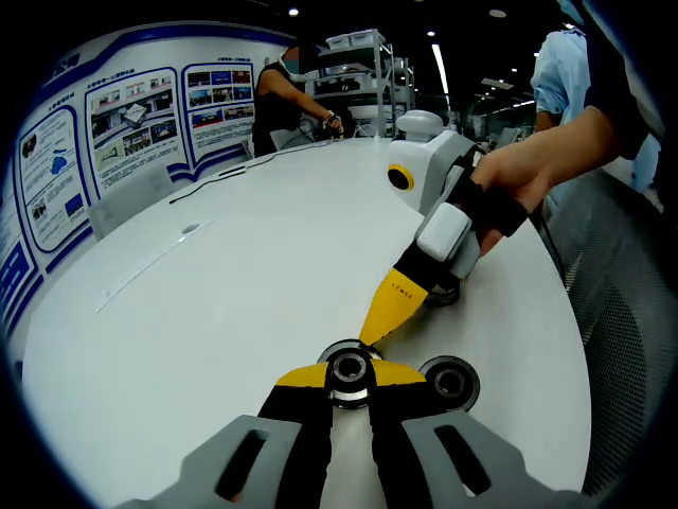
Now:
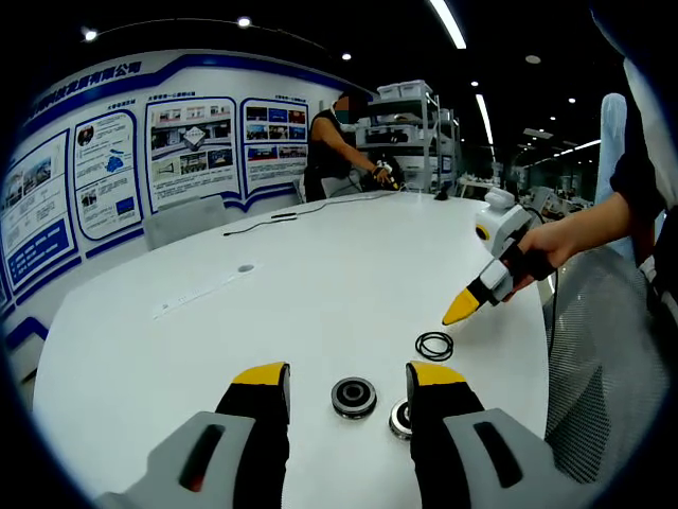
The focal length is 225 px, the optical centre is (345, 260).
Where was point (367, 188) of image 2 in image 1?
[319, 138]
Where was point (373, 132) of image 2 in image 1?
[322, 82]
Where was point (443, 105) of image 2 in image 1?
[397, 54]
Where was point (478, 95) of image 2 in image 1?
[434, 46]
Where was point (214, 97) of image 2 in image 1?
[153, 69]
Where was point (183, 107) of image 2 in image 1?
[122, 87]
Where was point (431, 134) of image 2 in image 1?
[384, 82]
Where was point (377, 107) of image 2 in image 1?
[327, 58]
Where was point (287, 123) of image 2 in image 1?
[231, 84]
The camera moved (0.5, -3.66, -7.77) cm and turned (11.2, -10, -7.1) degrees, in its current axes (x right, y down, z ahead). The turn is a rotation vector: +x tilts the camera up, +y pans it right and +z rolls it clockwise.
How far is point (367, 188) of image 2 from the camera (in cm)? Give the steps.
In image 1: (319, 138)
Lens distortion: too large to triangulate
Depth: about 180.1 cm
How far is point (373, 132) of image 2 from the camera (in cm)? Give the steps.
In image 1: (322, 82)
Lens distortion: too large to triangulate
Depth: about 229.3 cm
